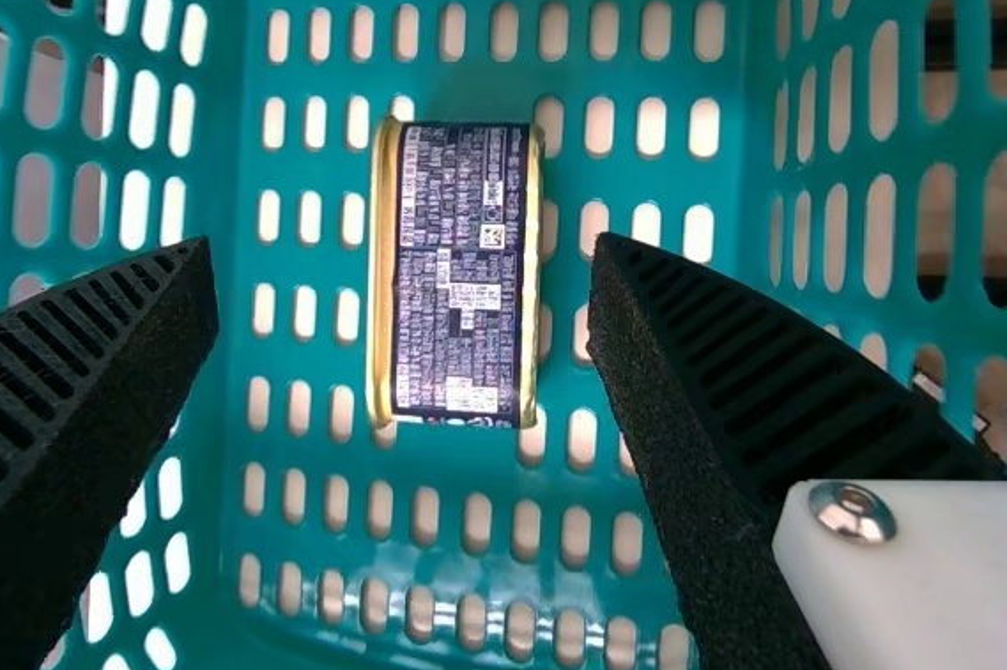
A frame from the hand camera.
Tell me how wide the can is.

48 millimeters

